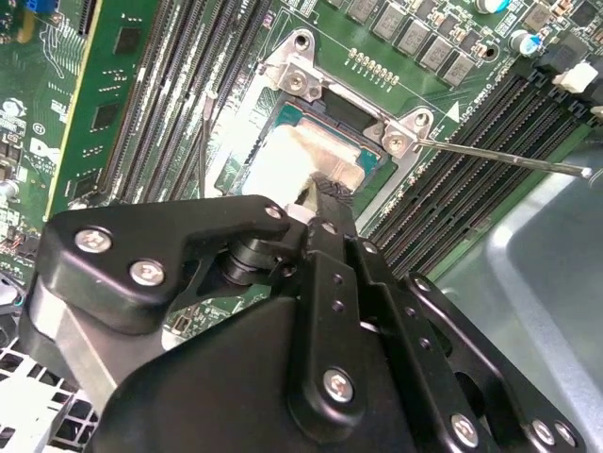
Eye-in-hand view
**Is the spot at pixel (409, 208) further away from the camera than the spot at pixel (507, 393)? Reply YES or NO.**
YES

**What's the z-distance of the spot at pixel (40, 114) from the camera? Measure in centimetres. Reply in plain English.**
It's about 15.8 cm away.

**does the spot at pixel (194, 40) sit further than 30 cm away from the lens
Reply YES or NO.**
NO

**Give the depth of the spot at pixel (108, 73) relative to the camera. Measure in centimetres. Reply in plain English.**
Around 12.5 cm.

